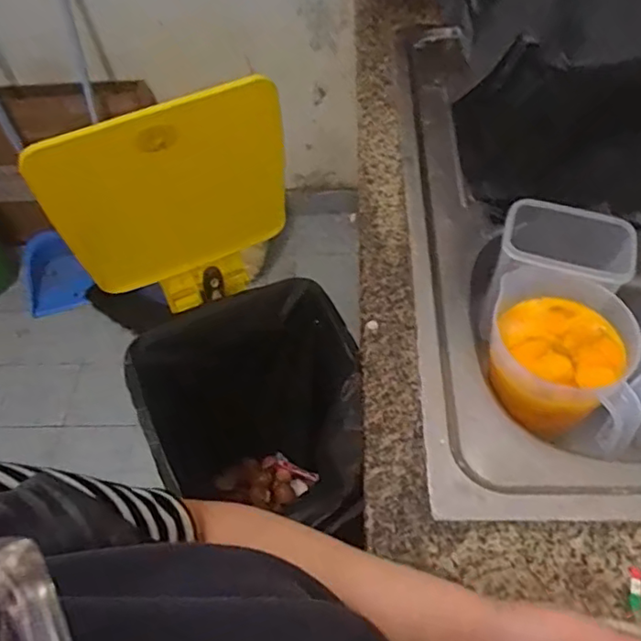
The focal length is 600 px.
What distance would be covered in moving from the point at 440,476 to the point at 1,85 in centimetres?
160.3

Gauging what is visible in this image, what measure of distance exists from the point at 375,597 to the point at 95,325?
1.55m

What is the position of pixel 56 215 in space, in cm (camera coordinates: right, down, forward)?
(-36.0, -14.3, 82.2)

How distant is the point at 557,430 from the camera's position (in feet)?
2.25

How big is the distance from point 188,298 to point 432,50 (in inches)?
24.18

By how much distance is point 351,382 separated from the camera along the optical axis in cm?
92.0

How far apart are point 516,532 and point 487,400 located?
0.538ft

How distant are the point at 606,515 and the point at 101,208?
704mm

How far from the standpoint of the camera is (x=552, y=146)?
0.71 m

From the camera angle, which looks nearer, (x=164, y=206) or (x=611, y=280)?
(x=611, y=280)

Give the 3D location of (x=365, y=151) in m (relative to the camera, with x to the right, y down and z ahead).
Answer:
(0.068, -0.252, 0.901)

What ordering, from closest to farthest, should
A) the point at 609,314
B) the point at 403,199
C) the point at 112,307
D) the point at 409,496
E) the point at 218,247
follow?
the point at 409,496 < the point at 609,314 < the point at 403,199 < the point at 218,247 < the point at 112,307

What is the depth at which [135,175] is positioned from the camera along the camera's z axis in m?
0.77

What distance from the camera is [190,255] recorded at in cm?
93.1

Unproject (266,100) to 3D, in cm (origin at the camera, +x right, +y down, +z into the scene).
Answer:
(-6.1, -25.2, 69.0)

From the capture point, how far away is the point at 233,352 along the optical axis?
3.350 feet

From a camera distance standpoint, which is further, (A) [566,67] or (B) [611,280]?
(B) [611,280]

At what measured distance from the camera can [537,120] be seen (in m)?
0.69

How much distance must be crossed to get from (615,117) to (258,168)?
0.43 meters

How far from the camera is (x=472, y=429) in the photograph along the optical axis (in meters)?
0.67

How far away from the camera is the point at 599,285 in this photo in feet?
2.26

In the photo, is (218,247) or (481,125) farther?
(218,247)

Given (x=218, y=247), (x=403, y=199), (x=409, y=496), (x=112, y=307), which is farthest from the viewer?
(x=112, y=307)
